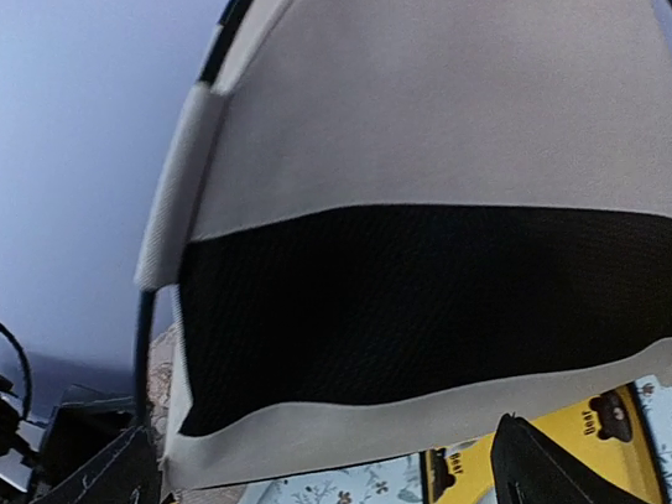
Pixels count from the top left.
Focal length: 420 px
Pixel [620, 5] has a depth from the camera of 0.171 m.
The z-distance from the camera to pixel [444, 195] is 0.180 m.
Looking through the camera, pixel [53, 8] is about 0.446 m away.
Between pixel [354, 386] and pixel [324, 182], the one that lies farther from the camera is pixel [354, 386].
